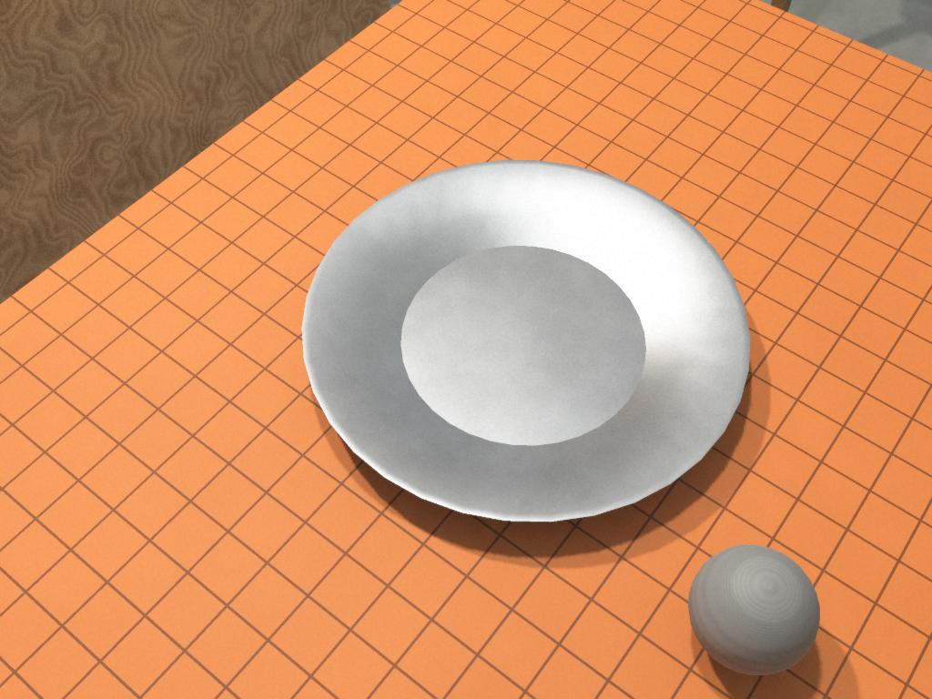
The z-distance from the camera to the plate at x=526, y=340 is 410 millimeters.
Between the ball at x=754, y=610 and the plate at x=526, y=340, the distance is 151 millimeters.
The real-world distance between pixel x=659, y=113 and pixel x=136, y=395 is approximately 294 millimeters.
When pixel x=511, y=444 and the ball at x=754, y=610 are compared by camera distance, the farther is pixel x=511, y=444.
